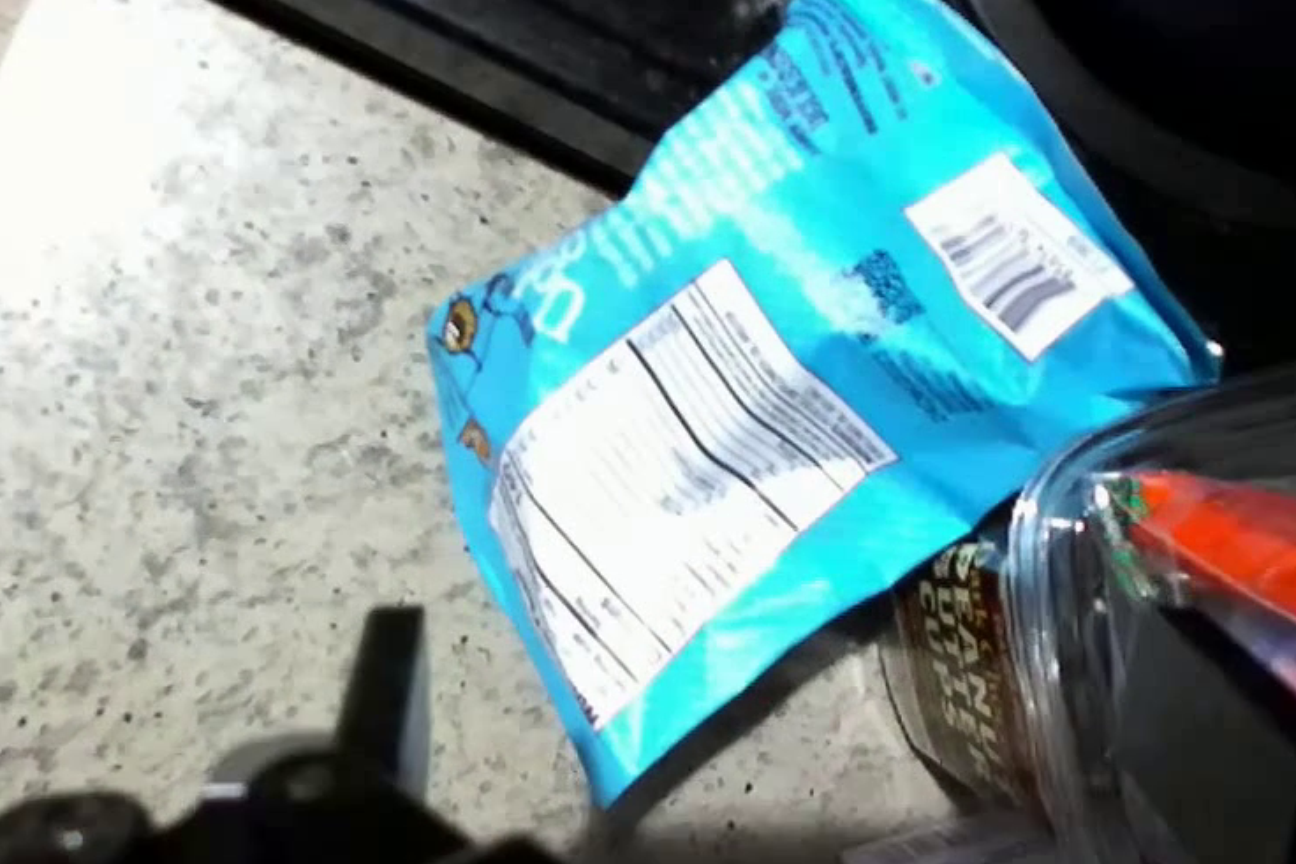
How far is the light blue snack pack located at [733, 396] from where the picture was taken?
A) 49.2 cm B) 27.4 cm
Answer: B)
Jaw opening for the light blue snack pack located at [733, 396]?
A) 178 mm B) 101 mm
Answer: B)
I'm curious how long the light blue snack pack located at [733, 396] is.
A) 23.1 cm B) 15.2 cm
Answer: B)
